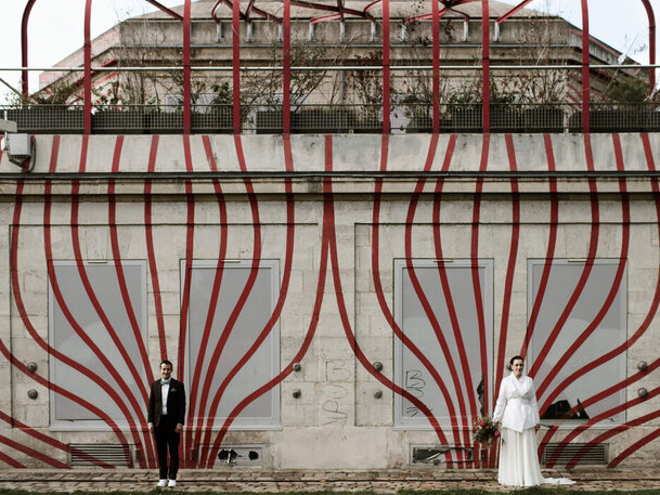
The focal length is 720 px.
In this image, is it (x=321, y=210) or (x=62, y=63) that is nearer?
(x=321, y=210)

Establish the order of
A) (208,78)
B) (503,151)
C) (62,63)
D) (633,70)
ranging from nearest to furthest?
(503,151) < (208,78) < (633,70) < (62,63)

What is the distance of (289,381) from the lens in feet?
35.3

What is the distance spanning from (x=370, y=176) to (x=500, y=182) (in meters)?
1.91

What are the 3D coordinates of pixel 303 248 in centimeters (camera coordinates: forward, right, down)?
(1082, -39, 2)

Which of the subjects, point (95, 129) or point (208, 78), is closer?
point (95, 129)

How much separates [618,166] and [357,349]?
4.72m

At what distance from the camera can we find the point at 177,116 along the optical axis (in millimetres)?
11056

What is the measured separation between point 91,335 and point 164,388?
5.79ft

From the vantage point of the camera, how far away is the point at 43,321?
10.9 metres

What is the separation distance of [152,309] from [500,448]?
5492 millimetres

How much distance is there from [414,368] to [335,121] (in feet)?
12.9

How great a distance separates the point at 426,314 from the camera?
35.6 feet

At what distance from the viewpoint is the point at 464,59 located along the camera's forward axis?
54.0ft

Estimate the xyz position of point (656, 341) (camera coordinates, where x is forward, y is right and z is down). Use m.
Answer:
(10.75, 4.86, 1.41)

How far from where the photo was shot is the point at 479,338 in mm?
10836

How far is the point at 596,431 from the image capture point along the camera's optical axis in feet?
35.3

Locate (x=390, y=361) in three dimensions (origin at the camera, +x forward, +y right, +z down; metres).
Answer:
(10.75, 0.90, 1.69)

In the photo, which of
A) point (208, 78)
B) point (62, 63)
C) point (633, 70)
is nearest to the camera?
point (208, 78)

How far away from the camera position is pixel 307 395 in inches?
423

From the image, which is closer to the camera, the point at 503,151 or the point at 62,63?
the point at 503,151

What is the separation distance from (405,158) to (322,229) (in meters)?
1.62

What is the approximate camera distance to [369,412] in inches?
423
